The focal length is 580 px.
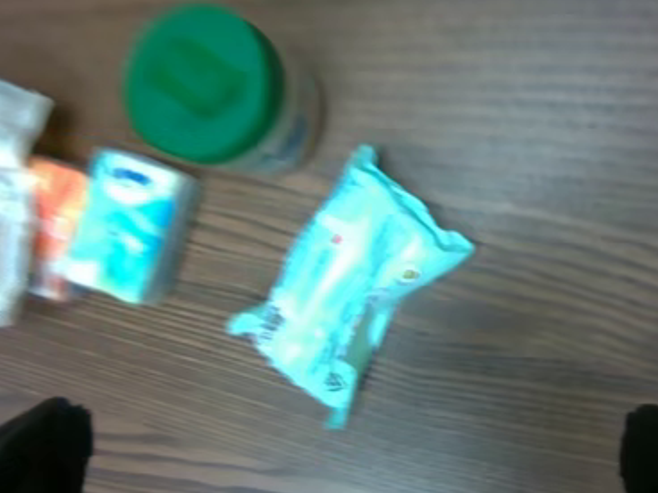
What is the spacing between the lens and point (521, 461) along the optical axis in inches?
11.37

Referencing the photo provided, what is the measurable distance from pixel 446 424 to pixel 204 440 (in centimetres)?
13.7

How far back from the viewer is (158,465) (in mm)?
347

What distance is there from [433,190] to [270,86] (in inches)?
4.16

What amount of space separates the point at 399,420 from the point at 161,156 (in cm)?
19.8

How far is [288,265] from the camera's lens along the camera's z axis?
0.29 metres

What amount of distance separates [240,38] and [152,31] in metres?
0.04

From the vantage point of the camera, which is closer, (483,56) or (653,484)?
(653,484)

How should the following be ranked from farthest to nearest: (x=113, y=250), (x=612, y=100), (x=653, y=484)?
(x=113, y=250) → (x=612, y=100) → (x=653, y=484)

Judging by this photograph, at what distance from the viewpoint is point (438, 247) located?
0.26 meters

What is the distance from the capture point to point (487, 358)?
29.1 cm

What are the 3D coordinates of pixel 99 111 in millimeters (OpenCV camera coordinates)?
(-135, -80, 349)

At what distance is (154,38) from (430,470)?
9.66 inches

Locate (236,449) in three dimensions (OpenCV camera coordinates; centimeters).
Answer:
(-5.0, 11.3, 33.2)

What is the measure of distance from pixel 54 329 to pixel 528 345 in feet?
0.91

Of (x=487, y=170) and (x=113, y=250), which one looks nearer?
(x=487, y=170)

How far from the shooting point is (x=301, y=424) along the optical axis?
32.1cm

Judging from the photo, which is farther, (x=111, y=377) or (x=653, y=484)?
(x=111, y=377)

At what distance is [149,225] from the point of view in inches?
12.15

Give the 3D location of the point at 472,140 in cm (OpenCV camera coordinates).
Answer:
(7.3, -5.4, 28.8)

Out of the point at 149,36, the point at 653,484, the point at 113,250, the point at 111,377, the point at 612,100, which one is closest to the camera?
the point at 653,484

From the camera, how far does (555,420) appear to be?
0.28 meters

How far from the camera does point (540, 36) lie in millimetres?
277
